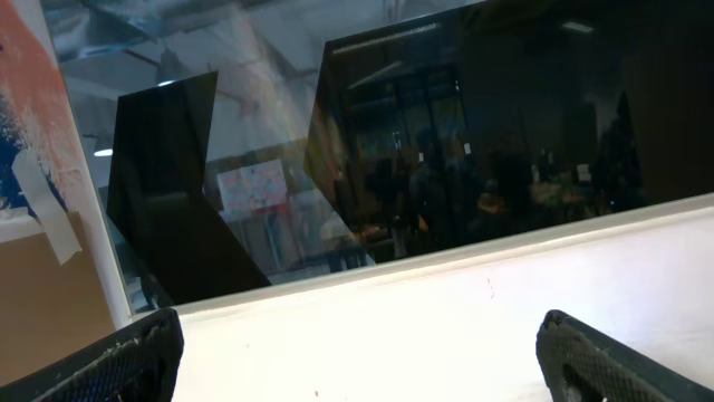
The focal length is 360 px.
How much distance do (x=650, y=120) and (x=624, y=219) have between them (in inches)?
6.79

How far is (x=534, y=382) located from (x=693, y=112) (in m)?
0.535

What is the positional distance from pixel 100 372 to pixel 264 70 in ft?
2.060

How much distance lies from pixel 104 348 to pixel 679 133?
0.808 metres

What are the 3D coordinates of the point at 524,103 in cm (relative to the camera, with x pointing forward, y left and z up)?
(61.3, -28.1, 16.6)

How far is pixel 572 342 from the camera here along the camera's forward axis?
0.080 m

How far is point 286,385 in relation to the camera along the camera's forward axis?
0.679m

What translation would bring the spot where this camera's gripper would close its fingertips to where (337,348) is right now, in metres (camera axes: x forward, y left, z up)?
(0.568, 0.040, -0.237)

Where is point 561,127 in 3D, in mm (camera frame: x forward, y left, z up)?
(614, -345, 125)

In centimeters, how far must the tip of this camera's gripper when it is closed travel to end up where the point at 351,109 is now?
56.8

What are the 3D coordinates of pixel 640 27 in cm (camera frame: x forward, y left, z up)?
(58.9, -46.2, 28.6)

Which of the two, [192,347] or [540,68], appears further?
[192,347]

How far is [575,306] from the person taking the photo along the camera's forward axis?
62.5 cm

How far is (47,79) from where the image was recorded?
0.630 metres

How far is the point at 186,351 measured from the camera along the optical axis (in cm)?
68.2

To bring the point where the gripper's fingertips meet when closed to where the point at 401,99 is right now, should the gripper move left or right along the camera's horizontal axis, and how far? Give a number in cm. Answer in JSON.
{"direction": "right", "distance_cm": 7.2}

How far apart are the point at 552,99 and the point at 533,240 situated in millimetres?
242

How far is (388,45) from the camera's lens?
2.013ft

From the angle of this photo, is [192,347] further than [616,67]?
Yes

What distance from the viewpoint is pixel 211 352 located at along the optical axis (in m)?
0.680

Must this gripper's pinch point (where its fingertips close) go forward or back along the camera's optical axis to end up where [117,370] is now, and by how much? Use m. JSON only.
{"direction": "back", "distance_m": 0.020}

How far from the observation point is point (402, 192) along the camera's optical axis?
64.2 cm

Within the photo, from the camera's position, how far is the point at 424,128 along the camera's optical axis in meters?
0.627

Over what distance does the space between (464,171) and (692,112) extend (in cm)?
38.6
